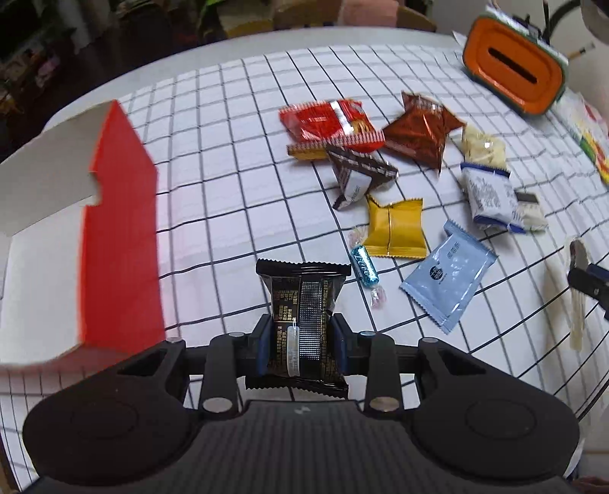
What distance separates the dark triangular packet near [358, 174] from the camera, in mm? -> 229 millimetres
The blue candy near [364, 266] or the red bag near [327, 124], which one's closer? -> the blue candy
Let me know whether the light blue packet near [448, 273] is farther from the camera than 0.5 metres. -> no
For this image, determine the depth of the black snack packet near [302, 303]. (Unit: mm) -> 144 millimetres
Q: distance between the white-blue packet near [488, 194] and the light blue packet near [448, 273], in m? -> 0.095 metres
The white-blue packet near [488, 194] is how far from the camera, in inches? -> 9.1 inches
